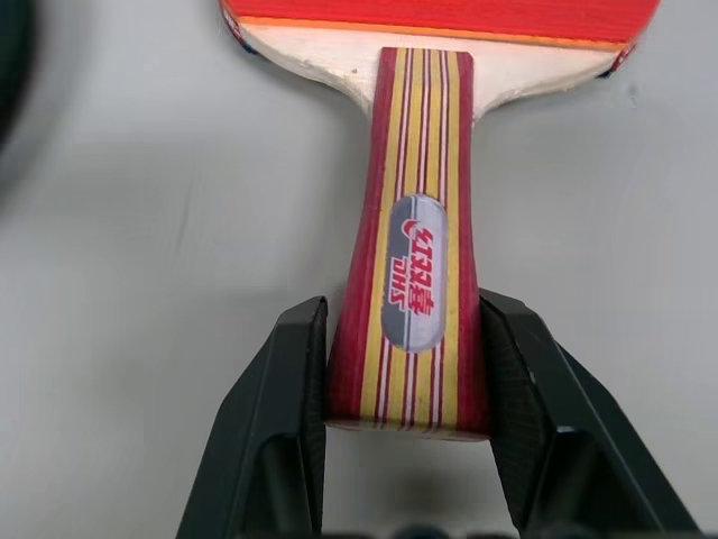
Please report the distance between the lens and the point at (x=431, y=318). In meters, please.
0.079 meters.
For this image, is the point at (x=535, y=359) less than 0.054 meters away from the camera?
No.
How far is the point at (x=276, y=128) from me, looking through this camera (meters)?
0.133 meters.
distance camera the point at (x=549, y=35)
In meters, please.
0.116 meters.
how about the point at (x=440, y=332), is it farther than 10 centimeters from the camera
No.
